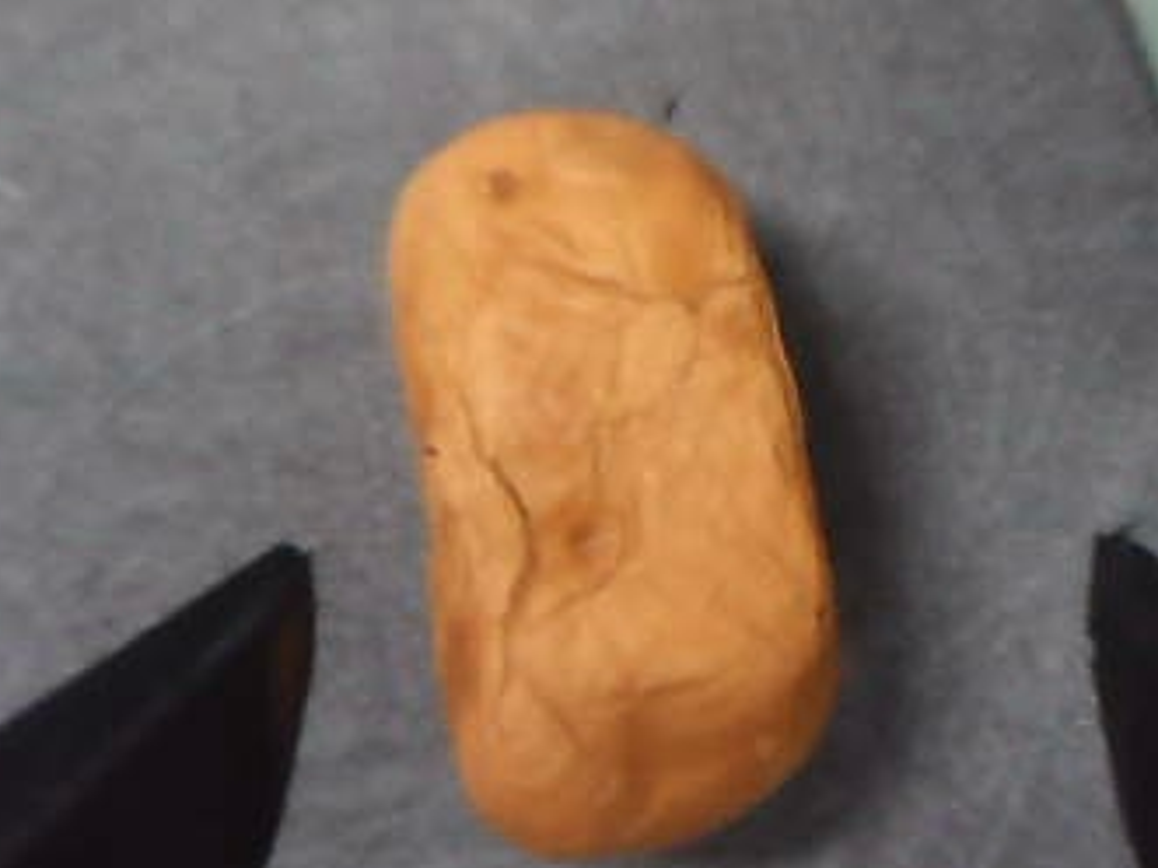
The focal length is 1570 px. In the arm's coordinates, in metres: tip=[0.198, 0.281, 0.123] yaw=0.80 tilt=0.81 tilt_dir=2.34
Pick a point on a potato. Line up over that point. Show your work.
Potato: at (627, 554)
Where the gripper would land: (690, 689)
Error right in the picture ≈ -0.007 m
Error up in the picture ≈ 0.014 m
Picture right, in the arm's axes = (cos(yaw), sin(yaw)) = (cos(0.80), sin(0.80)) = (0.697, 0.717)
Picture up, in the arm's axes = (-sin(yaw), cos(yaw)) = (-0.717, 0.697)
Move = error right * picture right + error up * picture up = -0.007 * (0.697, 0.717) + 0.014 * (-0.717, 0.697) = (-0.015, 0.005) m
Goal = tip + move = (0.198, 0.281) + (-0.015, 0.005) = (0.183, 0.286) m
Length of the move = sqrt((-0.015)^2 + 0.005^2) = 0.016 m
Lined up already (within 0.02 m)? 0.016 < 0.02, so yes
